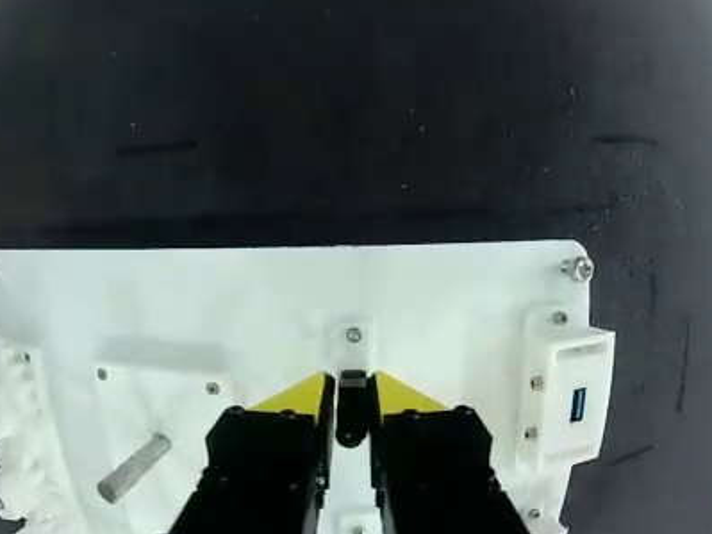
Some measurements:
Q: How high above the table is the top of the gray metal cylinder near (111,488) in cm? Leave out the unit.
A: 5.6
